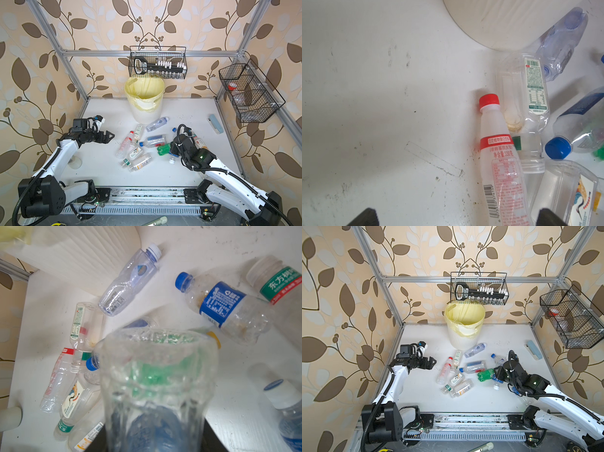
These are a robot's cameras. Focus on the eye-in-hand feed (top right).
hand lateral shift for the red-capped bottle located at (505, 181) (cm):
right 5.6
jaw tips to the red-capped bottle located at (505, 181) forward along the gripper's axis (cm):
8.0
